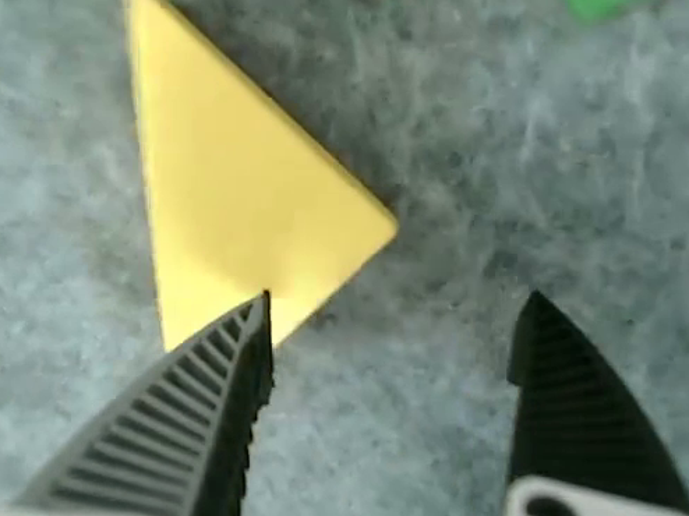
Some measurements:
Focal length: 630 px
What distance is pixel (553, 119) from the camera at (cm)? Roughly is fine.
around 13 cm
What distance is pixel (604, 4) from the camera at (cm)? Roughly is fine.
around 11 cm
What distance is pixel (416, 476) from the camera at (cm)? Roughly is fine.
around 16 cm
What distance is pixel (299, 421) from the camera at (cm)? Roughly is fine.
around 15 cm
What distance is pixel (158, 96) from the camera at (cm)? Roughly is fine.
around 12 cm
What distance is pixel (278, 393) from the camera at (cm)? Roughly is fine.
around 15 cm
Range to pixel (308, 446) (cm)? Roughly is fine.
around 16 cm
